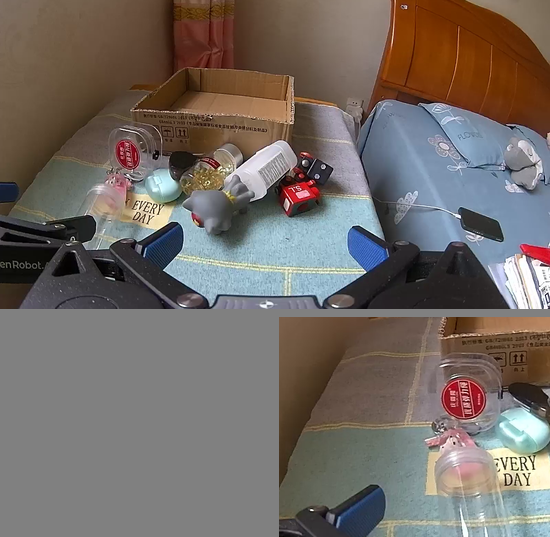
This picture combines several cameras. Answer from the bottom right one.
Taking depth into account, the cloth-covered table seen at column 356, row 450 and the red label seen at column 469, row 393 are 14 centimetres apart.
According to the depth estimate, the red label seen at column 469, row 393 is 30 centimetres from the camera.
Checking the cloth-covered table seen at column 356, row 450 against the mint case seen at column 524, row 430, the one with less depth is the mint case.
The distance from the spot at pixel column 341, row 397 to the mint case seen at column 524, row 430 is 24 centimetres.
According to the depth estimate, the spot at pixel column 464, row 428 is 32 centimetres from the camera.
